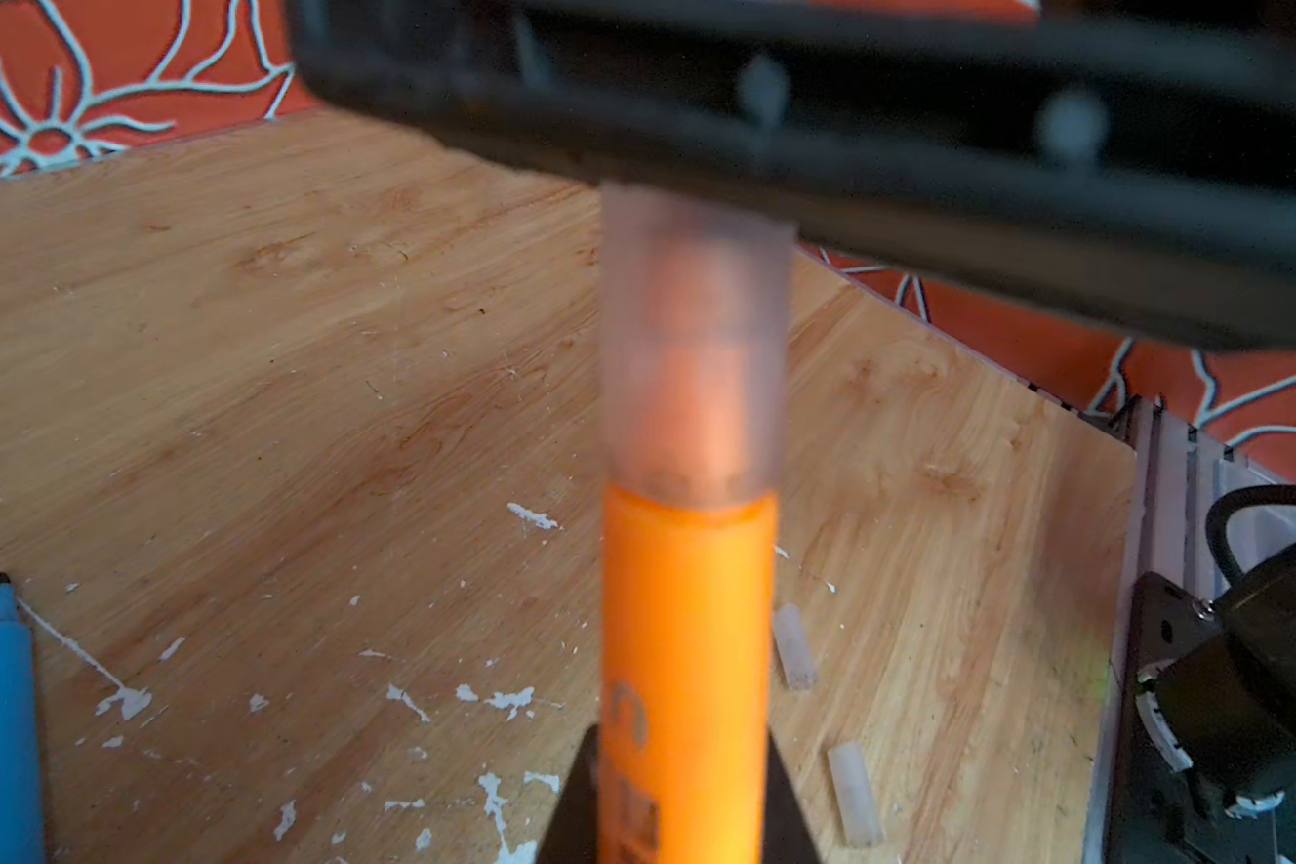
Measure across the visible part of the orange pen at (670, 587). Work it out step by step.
Real size ≈ 1.3 cm
Endpoints: (604, 587), (772, 588)
Size in the image = √((772 − 604)² + (588 − 587)²) = 168 px
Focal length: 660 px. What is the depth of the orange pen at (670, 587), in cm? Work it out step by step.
Distance from the camera = focal length × real size ÷ size in the image = 660 × 1.3 ÷ 168 = 5.1 cm
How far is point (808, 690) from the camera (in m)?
0.321
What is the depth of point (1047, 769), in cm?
32.3
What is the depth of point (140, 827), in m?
0.229
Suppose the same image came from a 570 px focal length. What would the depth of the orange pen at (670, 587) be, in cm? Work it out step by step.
Distance from the camera = focal length × real size ÷ size in the image = 570 × 1.3 ÷ 168 = 4.4 cm
